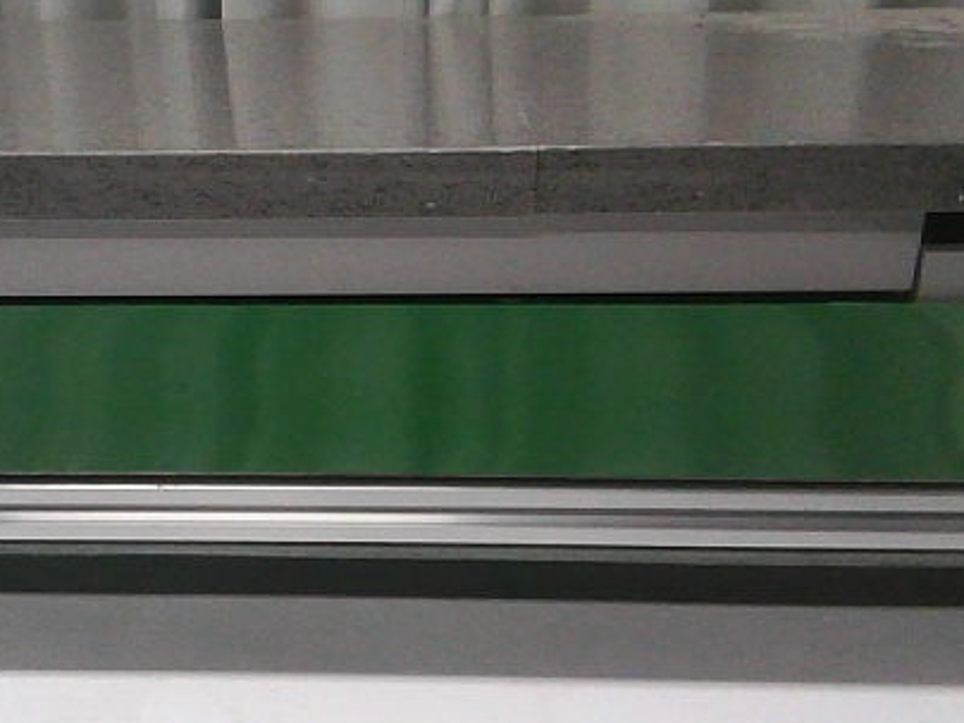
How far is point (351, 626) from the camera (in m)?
0.40
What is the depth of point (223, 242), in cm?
68.8
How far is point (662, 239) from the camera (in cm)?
67.4
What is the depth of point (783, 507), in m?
0.36
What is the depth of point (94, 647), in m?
0.39
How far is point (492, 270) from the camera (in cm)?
68.6
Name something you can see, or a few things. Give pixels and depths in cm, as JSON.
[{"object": "grey stone countertop slab", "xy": [70, 115], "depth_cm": 129.0}, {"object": "grey cabinet front panel", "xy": [592, 256], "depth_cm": 67.9}, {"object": "aluminium conveyor frame rail", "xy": [530, 516], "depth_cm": 36.0}]
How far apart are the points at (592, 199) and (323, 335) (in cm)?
25.6
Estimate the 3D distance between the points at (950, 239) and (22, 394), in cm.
54.0
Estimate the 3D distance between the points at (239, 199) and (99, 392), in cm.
26.5
